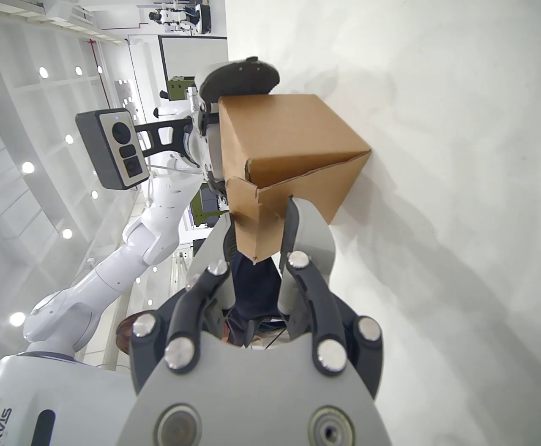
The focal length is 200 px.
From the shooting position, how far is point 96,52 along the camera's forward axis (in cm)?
533.6

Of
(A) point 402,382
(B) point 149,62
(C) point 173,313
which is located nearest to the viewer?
(C) point 173,313

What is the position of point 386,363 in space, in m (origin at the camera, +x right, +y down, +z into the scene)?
(0.090, 0.105, 0.135)

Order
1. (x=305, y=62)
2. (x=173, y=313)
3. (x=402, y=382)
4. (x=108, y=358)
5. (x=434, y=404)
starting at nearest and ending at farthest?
1. (x=173, y=313)
2. (x=434, y=404)
3. (x=402, y=382)
4. (x=305, y=62)
5. (x=108, y=358)

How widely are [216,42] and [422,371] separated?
180.4 cm

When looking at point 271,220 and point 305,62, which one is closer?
point 271,220

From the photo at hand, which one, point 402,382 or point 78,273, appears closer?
point 402,382

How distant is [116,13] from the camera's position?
473.0 cm

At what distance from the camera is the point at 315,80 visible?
160 mm

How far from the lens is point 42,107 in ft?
12.886

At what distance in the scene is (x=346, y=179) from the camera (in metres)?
0.131

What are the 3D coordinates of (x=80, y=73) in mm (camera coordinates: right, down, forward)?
(-4941, -3929, 5079)

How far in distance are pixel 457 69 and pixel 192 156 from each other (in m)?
0.246

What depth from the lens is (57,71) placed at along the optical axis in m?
4.276

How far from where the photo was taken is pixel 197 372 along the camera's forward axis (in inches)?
2.10

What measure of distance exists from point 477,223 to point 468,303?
36mm

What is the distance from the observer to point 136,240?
0.467 m

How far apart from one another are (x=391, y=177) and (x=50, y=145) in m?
6.327

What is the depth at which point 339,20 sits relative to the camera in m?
0.121

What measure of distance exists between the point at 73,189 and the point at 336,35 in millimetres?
6460

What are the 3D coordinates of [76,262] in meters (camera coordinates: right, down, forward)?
(-4.279, 1.062, 4.484)

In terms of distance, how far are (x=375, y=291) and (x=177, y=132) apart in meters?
0.256
